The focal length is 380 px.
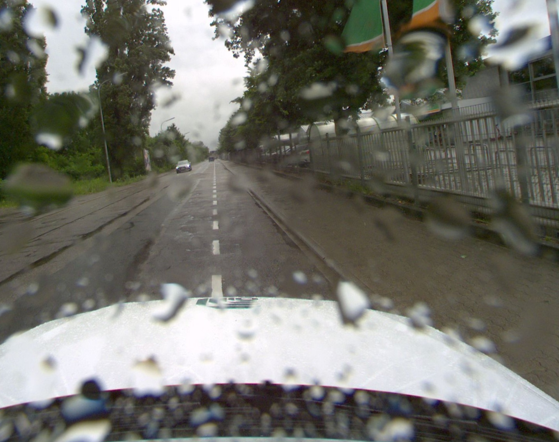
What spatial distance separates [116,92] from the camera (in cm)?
4069

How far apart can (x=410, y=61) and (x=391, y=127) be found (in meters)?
5.67

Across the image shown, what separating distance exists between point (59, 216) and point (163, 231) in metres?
7.86

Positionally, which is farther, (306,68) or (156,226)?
(306,68)

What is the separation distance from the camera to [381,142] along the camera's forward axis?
894cm

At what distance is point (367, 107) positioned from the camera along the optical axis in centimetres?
1256

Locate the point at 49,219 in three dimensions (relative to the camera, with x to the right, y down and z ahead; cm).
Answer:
(-836, 2, 1283)

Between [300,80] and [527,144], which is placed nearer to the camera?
[527,144]

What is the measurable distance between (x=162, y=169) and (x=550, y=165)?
55.0m

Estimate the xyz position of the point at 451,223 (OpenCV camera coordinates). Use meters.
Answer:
(2.48, -0.01, 6.15)

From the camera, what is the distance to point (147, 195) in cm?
1687

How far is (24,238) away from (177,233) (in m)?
4.48

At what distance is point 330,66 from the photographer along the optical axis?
39.7 feet

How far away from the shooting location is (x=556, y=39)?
4743mm

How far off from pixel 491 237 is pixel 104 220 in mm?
8953

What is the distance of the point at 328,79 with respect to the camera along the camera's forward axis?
12.0 metres

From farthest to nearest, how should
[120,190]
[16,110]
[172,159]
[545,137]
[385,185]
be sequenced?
[172,159]
[16,110]
[120,190]
[385,185]
[545,137]

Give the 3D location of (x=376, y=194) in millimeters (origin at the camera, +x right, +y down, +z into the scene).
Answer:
(2200, -667, 9369)

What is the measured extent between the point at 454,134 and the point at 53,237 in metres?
8.42

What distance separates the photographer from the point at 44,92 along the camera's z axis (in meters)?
44.2

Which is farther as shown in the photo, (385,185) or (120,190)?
(120,190)

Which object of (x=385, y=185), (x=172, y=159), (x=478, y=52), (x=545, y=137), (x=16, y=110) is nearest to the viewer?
(x=545, y=137)

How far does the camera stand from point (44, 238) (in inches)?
326
